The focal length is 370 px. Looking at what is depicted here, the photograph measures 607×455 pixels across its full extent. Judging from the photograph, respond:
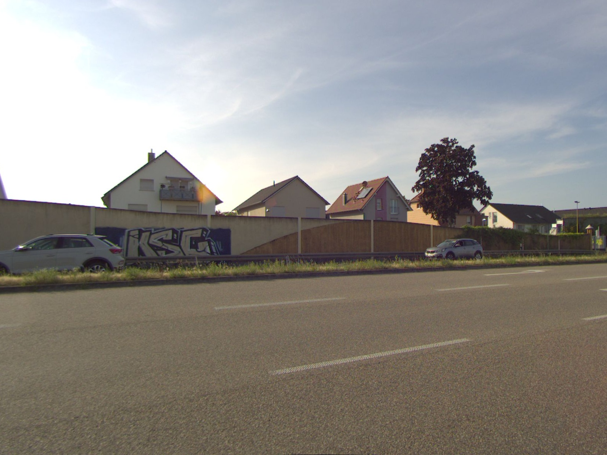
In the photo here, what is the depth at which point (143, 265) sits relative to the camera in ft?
39.6

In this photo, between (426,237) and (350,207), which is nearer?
(426,237)

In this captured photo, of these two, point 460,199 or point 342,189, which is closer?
point 460,199

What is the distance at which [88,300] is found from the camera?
7987mm

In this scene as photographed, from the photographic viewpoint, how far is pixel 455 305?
743 centimetres

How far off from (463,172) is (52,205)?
109 ft

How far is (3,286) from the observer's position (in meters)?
9.35

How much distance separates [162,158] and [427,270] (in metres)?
35.8

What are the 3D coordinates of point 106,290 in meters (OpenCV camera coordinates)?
(-4.77, 1.46, 9.36)

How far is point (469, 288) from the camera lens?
9635 mm

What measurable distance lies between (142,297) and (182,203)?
36171 millimetres

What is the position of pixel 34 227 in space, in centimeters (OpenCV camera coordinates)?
(-1339, -1, 1953)

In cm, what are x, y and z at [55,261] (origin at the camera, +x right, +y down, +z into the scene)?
(-766, 100, 1208)

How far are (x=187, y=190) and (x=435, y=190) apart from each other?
27222mm

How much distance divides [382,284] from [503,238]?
29.3 metres

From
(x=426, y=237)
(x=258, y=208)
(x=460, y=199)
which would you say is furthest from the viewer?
(x=258, y=208)

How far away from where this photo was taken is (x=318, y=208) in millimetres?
50016

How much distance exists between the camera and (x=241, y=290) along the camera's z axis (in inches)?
367

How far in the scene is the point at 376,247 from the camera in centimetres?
2831

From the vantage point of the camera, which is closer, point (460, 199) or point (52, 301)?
point (52, 301)

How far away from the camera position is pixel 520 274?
12563 mm

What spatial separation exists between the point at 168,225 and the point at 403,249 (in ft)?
52.8

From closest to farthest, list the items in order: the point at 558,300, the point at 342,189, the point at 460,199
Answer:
the point at 558,300 < the point at 460,199 < the point at 342,189
